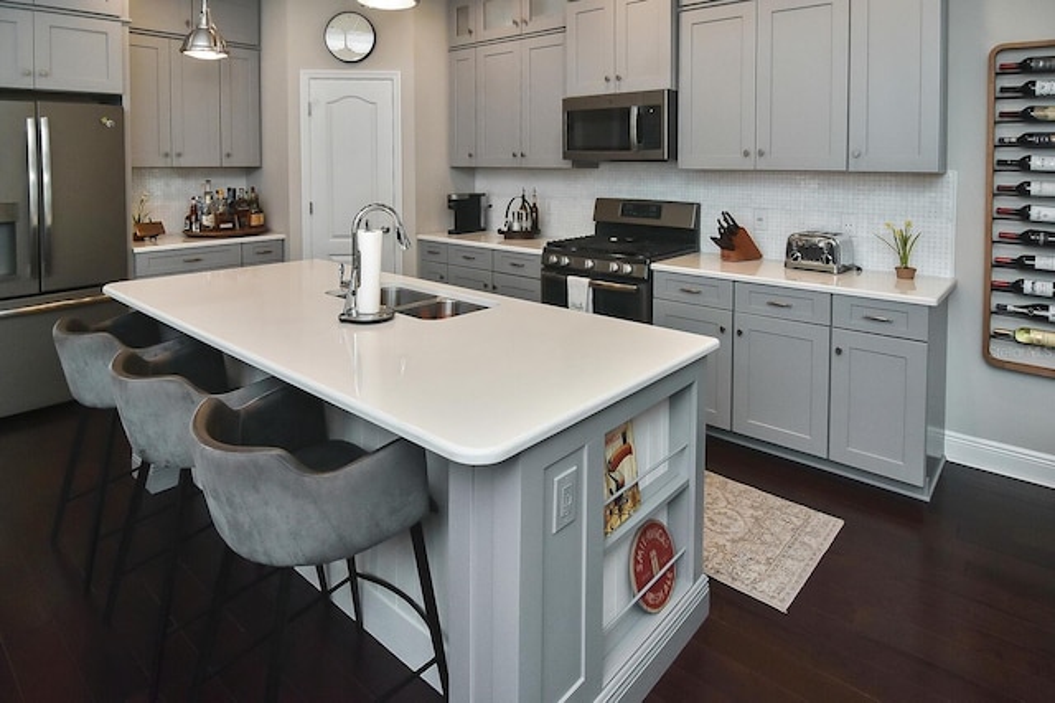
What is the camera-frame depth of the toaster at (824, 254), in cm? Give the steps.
Edge pixels: (785, 249), (855, 254)
Real size across the line of sight ≈ 34.8 cm
Size in the image = √((855 - 785)² + (254 - 249)²) = 70 px
Focal length ≈ 740 px
Distance from the camera = focal length · real size / size in the image = 740 · 34.8 / 70 = 367.9 cm
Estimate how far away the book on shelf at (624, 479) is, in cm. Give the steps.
Edge pixels: (623, 424), (621, 524)
Real size across the line of sight ≈ 27.6 cm
Size in the image = √((623 - 621)² + (524 - 424)²) = 100 px
Distance from the camera = focal length · real size / size in the image = 740 · 27.6 / 100 = 204.2 cm
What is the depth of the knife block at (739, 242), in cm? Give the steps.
Edge pixels: (720, 252), (761, 252)
Real size across the line of sight ≈ 22.4 cm
Size in the image = 761 - 720 = 41 px
Distance from the camera = focal length · real size / size in the image = 740 · 22.4 / 41 = 404.3 cm
